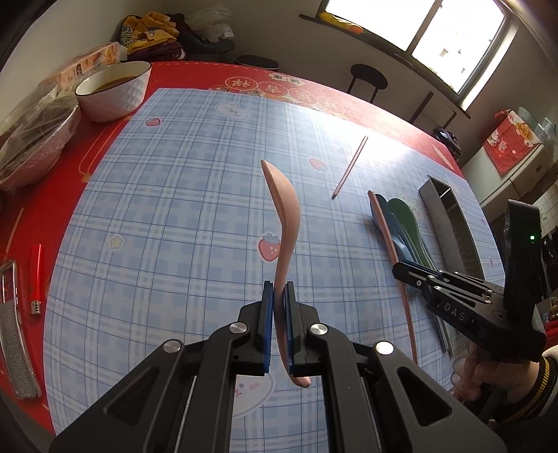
How far into the scene is the spot at pixel (386, 122), counting from the camera?
[a] 0.862 m
[b] 1.484 m
[c] 0.500 m
[c]
How far do you reckon the spot at pixel (386, 122) is from the spot at pixel (140, 175)?
[a] 0.264 m
[b] 0.400 m
[c] 0.607 m
[c]
What distance separates the spot at pixel (435, 276) from the camera?
[a] 0.072 m
[b] 0.248 m
[c] 0.108 m
[d] 0.164 m
[d]
How far away from the viewer does the spot at pixel (121, 82) sit?
[a] 0.248 m
[b] 0.155 m
[a]
